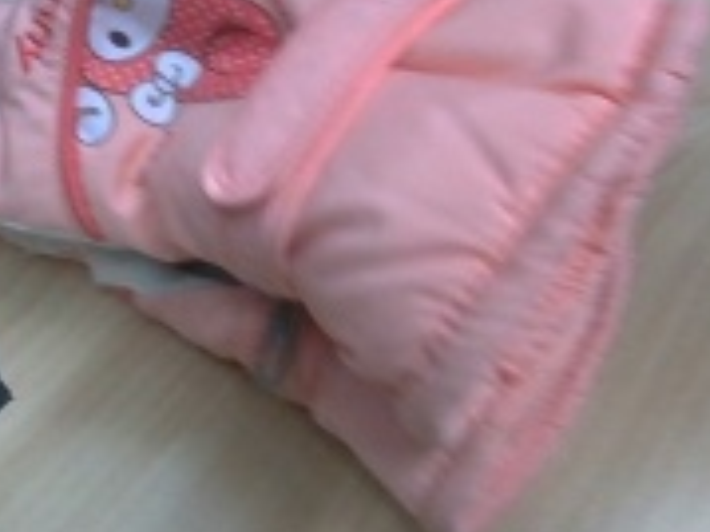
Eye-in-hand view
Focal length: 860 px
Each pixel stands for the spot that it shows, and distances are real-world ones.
Input: Determine the distance from pixel [636, 355] to pixel [684, 339]. Reply in plain English.
Output: Close to 0.6in.
Input: Give me the depth of pixel [636, 355]. Reply in plain English.
Output: Roughly 9.1in from the viewpoint.
Input: how far away is pixel [77, 291] from pixel [355, 494]
Reply in plain English.
Output: About 3.6in, straight-line.
Input: How much depth separates pixel [612, 188] from pixel [355, 494]? Reply in plain English.
Output: Estimated 1.9in.
